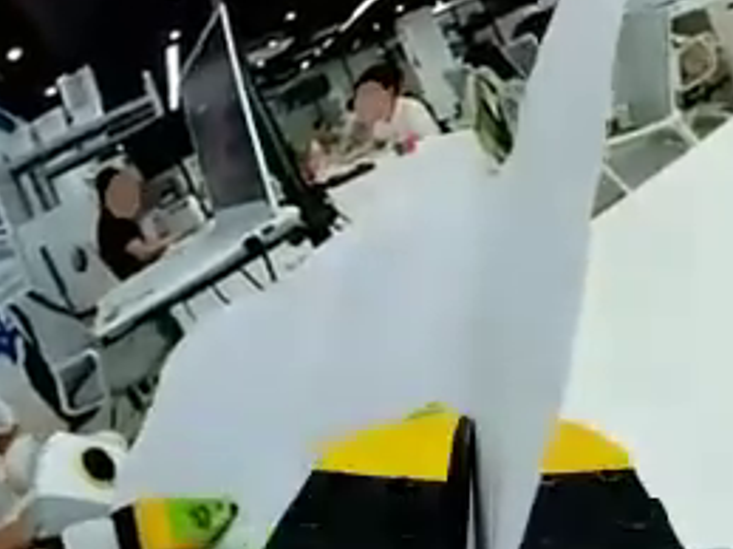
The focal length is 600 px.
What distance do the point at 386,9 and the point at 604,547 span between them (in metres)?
5.343

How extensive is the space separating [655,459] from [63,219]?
472.6cm

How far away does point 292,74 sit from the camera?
5281 mm

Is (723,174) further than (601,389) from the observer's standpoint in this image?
Yes

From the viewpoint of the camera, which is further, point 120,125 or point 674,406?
point 120,125

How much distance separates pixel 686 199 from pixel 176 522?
1.775 ft

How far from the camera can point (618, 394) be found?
335mm

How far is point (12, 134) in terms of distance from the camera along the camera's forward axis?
4683 mm

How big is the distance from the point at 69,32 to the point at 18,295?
11.102ft

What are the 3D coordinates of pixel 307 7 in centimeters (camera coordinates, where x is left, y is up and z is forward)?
(60.0, 238.3, 501.6)

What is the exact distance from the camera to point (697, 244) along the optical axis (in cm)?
44.7

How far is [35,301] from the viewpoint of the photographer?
8.534ft

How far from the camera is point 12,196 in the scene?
13.969ft

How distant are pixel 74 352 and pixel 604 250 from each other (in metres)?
2.633

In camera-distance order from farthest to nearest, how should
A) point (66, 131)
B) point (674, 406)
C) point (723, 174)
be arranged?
point (66, 131) → point (723, 174) → point (674, 406)

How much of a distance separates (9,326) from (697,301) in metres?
3.783

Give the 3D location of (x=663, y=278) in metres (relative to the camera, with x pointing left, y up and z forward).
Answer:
(-0.232, -0.011, 0.432)

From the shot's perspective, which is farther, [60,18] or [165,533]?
[60,18]

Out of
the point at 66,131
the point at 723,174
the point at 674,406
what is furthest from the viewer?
the point at 66,131

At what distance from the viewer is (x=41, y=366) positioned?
2.514m

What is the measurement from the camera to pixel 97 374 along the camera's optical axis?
2636 millimetres

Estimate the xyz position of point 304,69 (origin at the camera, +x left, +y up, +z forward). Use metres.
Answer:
(0.608, 1.853, 5.245)

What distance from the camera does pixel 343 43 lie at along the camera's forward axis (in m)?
5.118
